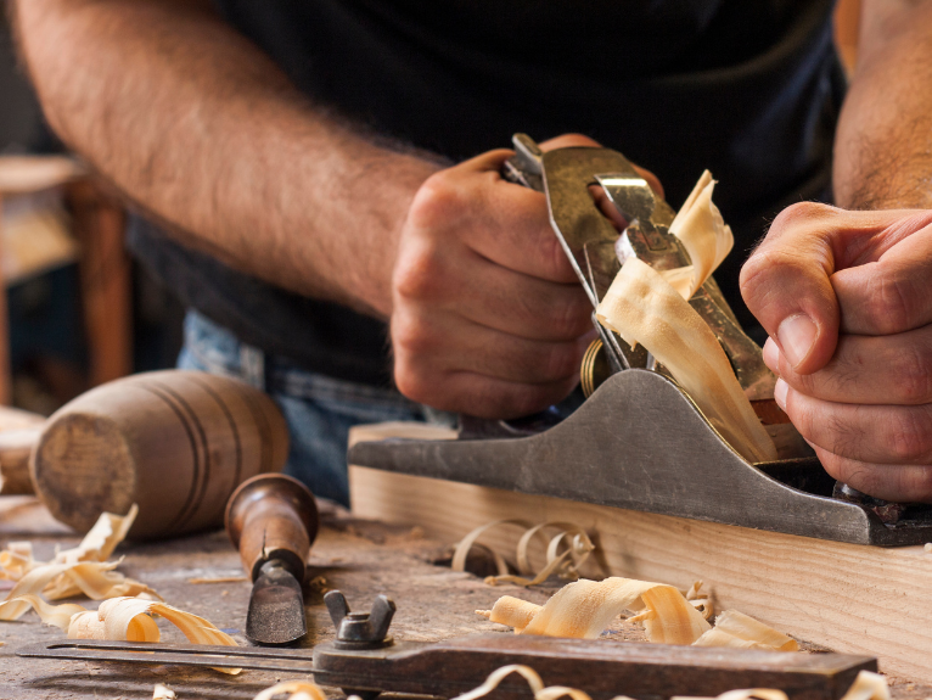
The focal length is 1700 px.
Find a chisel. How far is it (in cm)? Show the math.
Pixel: (273, 553)
Opposite edges: (270, 474), (276, 645)
Size in pixels = √((276 - 270)² + (645 - 474)²) = 171 px
True size ≈ 6.0 cm
Depth = focal length · true size / size in pixels = 1700 · 6.0 / 171 = 59.6 cm
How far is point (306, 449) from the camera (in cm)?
86.9
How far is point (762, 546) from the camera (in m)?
0.557
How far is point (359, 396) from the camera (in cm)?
84.9
